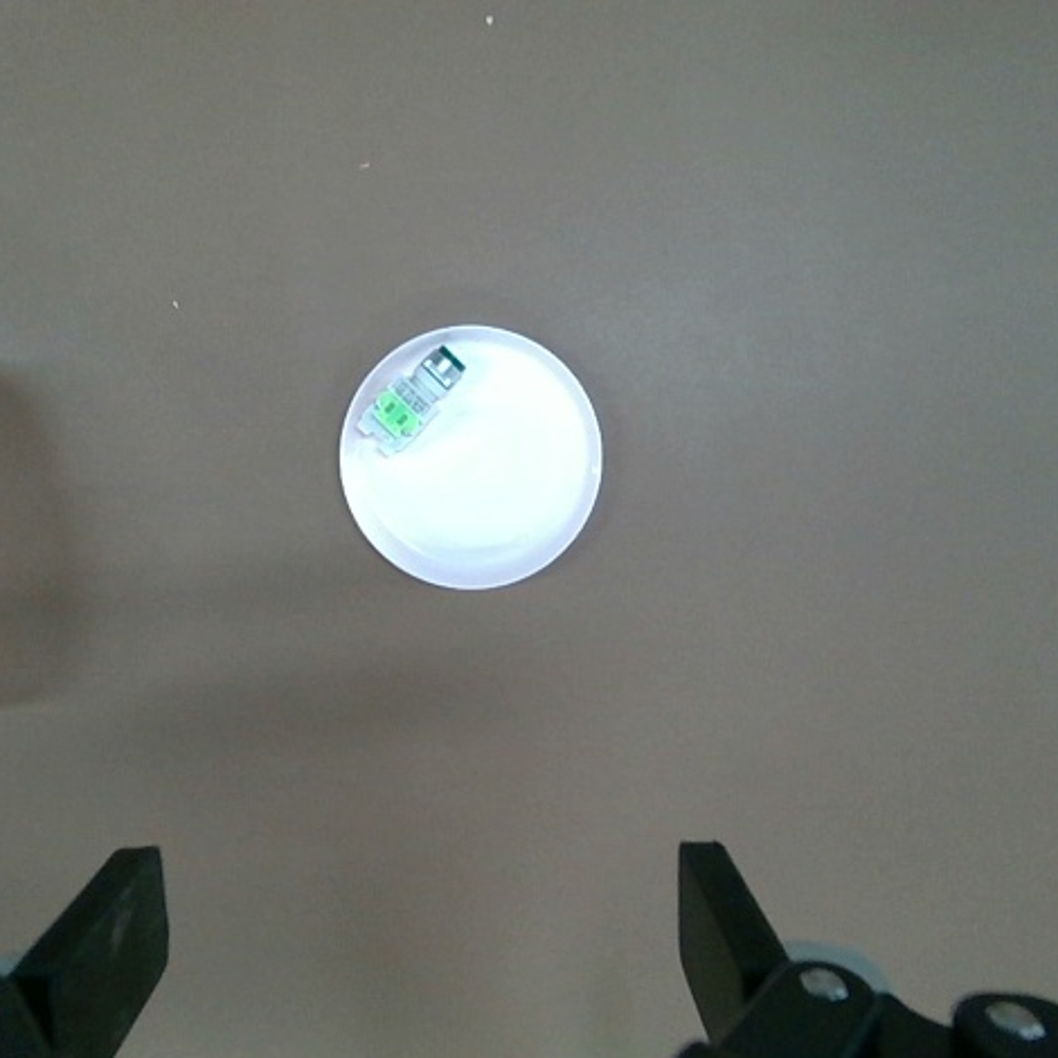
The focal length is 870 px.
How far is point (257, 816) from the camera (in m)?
0.668
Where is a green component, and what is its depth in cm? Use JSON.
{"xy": [397, 417], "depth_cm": 59.8}
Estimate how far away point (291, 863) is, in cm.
67.1
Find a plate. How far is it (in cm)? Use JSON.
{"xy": [491, 489], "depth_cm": 62.9}
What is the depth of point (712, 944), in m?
0.127
